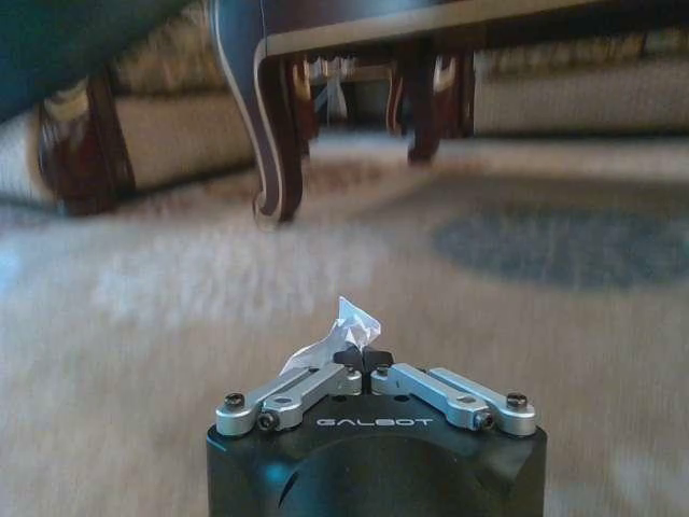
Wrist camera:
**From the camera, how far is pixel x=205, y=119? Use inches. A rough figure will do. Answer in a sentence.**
Looking through the camera, pixel x=205, y=119 is about 48 inches away.

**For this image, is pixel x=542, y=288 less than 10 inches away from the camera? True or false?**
False.

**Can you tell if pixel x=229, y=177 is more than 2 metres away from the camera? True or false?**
False.

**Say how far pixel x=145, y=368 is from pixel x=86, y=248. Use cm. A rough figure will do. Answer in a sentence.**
The direct distance between pixel x=145, y=368 and pixel x=86, y=248 works out to 49 centimetres.

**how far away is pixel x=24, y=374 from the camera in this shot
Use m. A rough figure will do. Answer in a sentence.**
Pixel x=24, y=374 has a depth from the camera of 0.40 metres.

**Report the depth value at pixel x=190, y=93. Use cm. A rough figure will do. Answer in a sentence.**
The estimated depth of pixel x=190, y=93 from the camera is 115 centimetres.

